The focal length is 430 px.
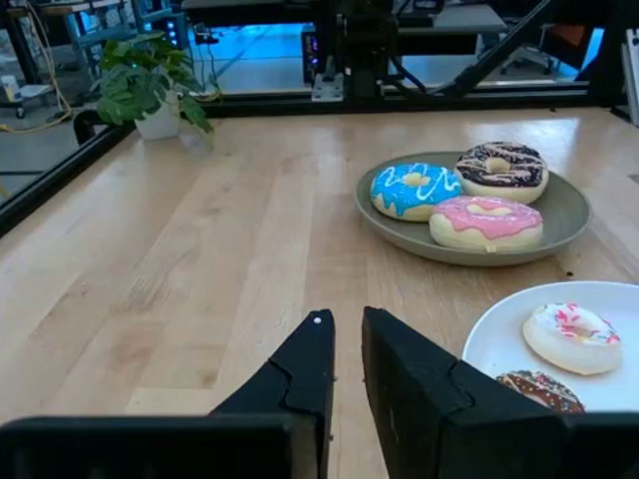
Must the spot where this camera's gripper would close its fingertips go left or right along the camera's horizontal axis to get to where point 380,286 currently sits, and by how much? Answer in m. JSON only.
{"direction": "right", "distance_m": 0.039}

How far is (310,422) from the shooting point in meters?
0.05

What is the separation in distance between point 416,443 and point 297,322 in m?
0.23

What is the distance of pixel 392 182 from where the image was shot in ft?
1.32

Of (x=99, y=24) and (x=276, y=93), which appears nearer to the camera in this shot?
(x=276, y=93)

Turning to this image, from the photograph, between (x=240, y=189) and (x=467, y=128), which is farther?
(x=467, y=128)

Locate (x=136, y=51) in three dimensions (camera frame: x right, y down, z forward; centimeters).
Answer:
(-25.1, -25.8, 57.8)

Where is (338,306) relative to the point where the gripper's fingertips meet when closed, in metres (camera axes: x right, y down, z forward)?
(0.008, 0.027, 0.196)

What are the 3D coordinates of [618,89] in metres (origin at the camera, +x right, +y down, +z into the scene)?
(0.441, -0.221, 0.650)

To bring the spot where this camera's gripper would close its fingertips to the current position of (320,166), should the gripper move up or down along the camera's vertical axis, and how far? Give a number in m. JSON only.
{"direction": "up", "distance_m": 0.106}

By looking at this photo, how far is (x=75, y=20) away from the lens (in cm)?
348.2

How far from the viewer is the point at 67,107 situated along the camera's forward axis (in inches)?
129.14

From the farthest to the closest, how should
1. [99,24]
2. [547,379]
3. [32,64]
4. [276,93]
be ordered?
[99,24], [32,64], [276,93], [547,379]

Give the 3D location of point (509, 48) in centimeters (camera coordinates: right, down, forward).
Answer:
(27.8, -28.0, 64.1)

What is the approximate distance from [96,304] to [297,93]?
0.54m

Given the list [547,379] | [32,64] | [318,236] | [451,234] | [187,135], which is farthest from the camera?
[32,64]

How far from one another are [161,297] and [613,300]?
310 millimetres

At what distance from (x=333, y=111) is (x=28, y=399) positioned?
0.58 m

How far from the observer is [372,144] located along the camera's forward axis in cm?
57.4

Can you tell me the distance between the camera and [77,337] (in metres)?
0.29

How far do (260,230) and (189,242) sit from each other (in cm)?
6.4

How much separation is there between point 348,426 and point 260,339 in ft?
0.27

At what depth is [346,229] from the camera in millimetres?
394

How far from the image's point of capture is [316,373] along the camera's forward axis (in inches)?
2.76

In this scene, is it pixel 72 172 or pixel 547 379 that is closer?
pixel 547 379

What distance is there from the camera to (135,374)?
257mm

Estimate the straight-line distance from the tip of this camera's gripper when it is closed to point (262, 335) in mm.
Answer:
184
